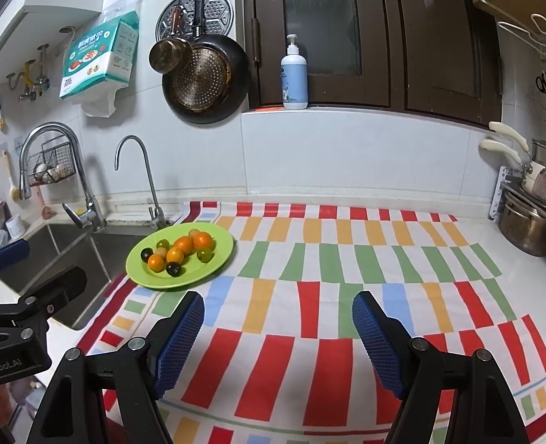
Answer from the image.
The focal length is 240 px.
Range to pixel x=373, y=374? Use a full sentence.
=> Pixel x=373, y=374 sits 22.2 centimetres from the camera.
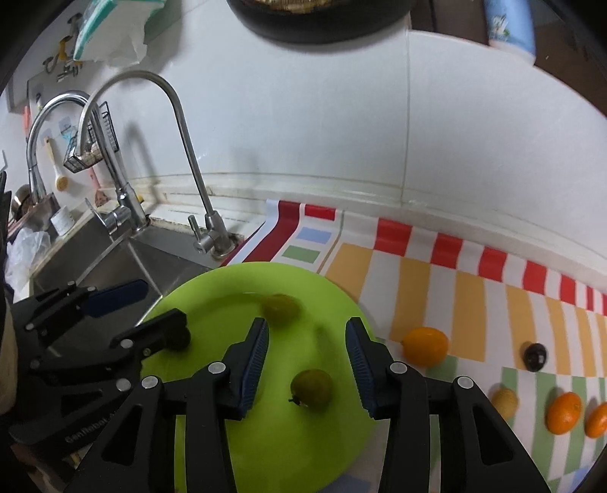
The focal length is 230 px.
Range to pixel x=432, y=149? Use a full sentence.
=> Pixel x=432, y=149 sits 20.2 centimetres from the camera.
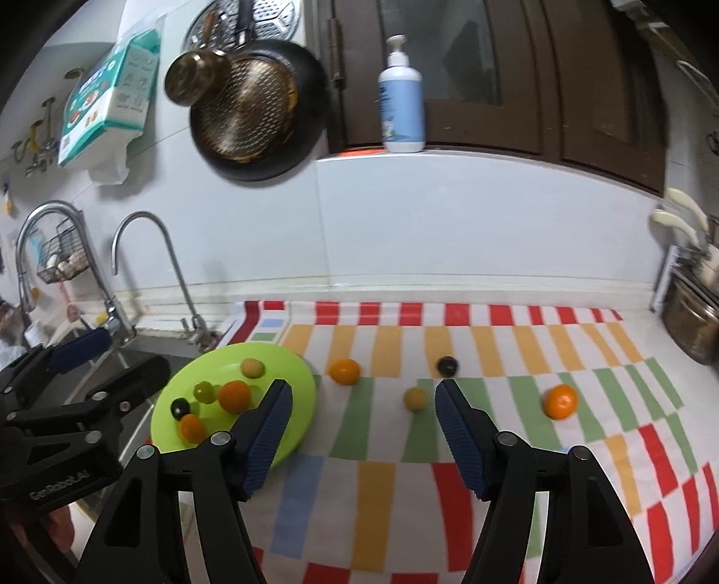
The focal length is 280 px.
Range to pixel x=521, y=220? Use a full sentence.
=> Pixel x=521, y=220 sits 35.9 centimetres from the camera.
